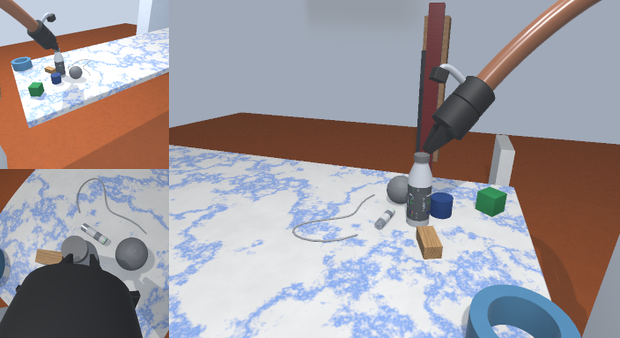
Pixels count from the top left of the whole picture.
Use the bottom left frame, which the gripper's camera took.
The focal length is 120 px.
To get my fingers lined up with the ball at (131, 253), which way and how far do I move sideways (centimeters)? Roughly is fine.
right 8 centimeters
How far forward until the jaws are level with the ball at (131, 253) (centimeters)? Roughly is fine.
about 7 centimeters
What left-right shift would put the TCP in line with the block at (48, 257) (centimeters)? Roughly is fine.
left 9 centimeters
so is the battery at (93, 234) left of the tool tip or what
no
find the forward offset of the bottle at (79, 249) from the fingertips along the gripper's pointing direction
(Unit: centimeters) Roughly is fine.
about 1 centimeter
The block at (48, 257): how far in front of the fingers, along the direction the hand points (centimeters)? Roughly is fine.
about 11 centimeters
